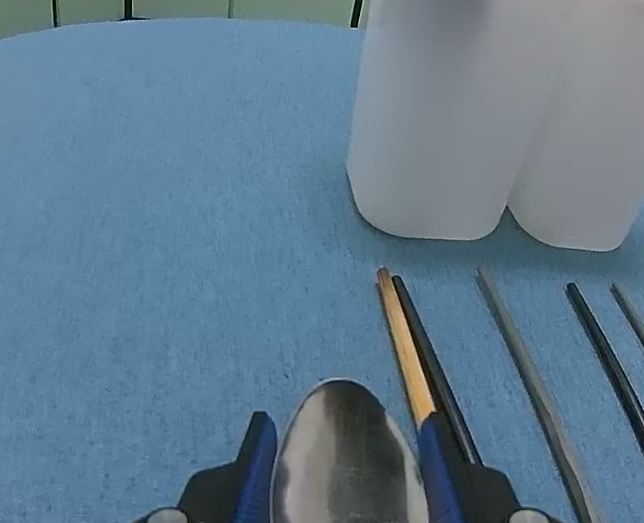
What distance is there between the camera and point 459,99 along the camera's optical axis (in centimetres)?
16.9

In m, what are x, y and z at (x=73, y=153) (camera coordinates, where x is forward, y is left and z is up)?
(0.229, 0.122, 0.055)

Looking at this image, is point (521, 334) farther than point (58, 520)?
Yes

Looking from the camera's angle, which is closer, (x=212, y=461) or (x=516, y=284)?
(x=212, y=461)

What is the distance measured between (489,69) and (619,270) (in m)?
0.123

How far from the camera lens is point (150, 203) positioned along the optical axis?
0.676ft

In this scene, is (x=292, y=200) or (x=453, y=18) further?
(x=292, y=200)

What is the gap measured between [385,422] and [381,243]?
10.0 cm

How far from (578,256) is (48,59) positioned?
1.203 ft

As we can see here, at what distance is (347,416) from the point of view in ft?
0.378

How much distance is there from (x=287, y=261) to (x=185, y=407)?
0.232 feet

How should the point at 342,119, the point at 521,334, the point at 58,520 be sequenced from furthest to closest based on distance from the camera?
the point at 342,119, the point at 521,334, the point at 58,520

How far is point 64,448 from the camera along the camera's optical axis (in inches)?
4.87

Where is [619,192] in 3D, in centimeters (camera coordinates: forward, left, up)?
(20.3, -13.3, 3.4)

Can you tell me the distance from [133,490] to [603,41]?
21.3 centimetres

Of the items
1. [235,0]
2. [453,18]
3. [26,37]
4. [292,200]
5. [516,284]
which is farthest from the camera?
[235,0]

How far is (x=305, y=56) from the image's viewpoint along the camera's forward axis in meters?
0.353

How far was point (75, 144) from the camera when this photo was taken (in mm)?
236

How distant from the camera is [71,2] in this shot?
4.876ft

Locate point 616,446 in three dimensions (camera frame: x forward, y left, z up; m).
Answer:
(0.144, -0.099, -0.061)

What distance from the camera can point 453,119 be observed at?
17.4cm

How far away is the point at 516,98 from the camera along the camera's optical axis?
16.7 centimetres
